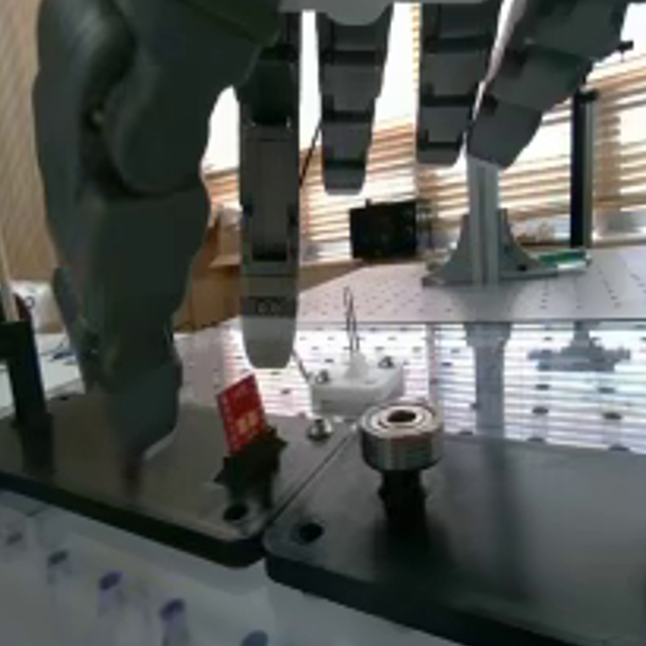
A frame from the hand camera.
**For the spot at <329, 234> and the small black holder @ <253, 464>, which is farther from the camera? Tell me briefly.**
Farther: the spot at <329, 234>

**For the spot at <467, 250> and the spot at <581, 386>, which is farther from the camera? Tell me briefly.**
Farther: the spot at <467, 250>

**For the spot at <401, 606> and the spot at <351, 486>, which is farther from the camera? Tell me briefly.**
Farther: the spot at <351, 486>

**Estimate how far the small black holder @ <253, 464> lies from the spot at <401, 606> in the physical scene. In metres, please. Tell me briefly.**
About 0.071 m, straight-line.

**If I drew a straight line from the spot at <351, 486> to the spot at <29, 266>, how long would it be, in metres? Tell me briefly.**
About 2.800 m.

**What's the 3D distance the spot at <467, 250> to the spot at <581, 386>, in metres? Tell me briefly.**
approx 0.307 m

